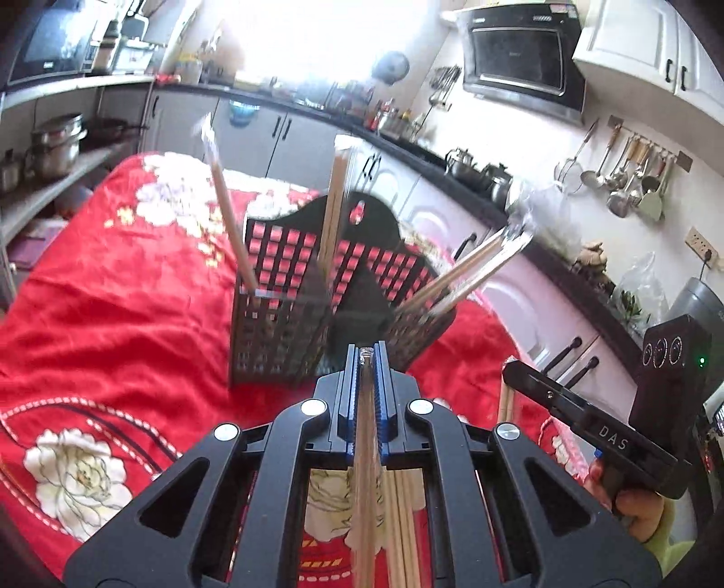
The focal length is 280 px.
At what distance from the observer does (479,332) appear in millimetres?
415

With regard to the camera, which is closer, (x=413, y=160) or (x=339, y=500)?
(x=339, y=500)

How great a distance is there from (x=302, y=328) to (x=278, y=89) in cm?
194.6

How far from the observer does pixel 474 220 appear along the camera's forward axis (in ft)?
2.35

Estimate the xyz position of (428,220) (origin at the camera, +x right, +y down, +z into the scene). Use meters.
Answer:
(0.221, -0.228, 0.889)

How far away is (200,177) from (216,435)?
53.4 cm

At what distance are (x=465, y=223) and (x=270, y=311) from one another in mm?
704

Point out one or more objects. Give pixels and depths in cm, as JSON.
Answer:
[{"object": "black lattice utensil caddy", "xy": [289, 311], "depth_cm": 17.6}]

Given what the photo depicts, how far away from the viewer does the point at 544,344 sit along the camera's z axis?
0.51 m

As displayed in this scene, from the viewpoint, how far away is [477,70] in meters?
1.20

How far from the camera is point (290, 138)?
4.639 ft

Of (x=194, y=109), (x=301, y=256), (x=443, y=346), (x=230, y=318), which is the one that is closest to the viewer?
(x=301, y=256)

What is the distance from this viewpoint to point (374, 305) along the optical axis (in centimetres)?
22.3

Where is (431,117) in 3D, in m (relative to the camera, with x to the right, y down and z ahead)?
(0.516, -1.258, 1.727)

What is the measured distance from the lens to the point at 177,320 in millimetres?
219

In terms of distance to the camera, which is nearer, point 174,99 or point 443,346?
point 443,346

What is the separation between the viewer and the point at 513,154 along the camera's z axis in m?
1.15

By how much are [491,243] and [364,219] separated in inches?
4.33
